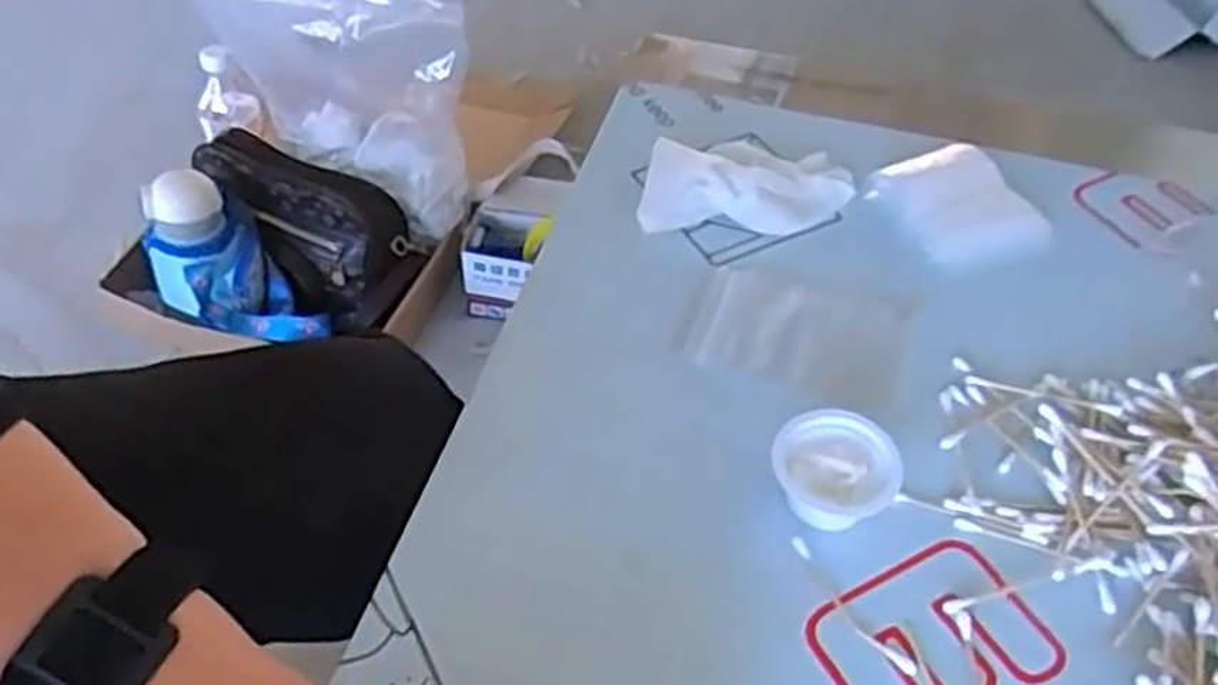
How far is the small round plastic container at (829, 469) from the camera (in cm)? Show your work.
Edges: (772, 469), (903, 469)
Actual span ≈ 5.8 cm
Span in the image = 903 − 772 = 131 px
Focal length ≈ 970 px
Distance = focal length × actual span ÷ span in the image = 970 × 5.8 ÷ 131 = 42.9 cm
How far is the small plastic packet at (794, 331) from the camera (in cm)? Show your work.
Edges: (690, 319), (905, 378)
Actual span ≈ 11.6 cm
Span in the image = √((905 − 690)² + (378 − 319)²) = 223 px
Distance = focal length × actual span ÷ span in the image = 970 × 11.6 ÷ 223 = 50.5 cm
